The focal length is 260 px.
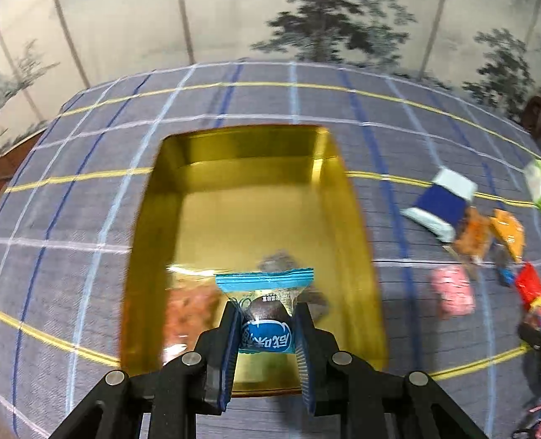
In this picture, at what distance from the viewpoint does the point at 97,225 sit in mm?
244

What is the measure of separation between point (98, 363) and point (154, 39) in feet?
3.536

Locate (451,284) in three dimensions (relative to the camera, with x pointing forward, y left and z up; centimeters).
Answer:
(18.1, -16.2, -5.4)

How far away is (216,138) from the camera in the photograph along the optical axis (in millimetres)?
260

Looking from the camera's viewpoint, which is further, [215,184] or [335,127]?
[335,127]

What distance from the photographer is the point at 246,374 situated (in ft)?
0.541

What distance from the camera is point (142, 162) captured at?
29.7 centimetres

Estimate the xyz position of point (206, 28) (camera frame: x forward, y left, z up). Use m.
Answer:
(0.756, 0.235, 0.734)

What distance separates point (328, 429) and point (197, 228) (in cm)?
21.1

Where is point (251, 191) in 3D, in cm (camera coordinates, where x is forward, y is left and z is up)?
(26.5, 2.0, 2.9)

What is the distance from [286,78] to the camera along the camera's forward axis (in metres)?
0.422

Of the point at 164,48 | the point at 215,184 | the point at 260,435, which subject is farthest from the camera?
the point at 164,48

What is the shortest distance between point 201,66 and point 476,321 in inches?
24.75

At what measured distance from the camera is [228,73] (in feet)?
1.442

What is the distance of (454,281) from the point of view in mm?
182

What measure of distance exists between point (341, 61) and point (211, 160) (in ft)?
2.827

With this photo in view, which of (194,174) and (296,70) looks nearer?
(194,174)

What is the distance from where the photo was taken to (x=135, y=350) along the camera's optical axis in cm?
14.5

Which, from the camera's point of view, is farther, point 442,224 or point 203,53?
point 203,53

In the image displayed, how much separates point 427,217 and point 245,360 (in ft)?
0.711

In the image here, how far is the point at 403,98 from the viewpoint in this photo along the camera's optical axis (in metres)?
0.406

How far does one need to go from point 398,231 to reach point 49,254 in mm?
398

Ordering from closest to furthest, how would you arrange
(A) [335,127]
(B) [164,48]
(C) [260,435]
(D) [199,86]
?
(C) [260,435]
(A) [335,127]
(D) [199,86]
(B) [164,48]
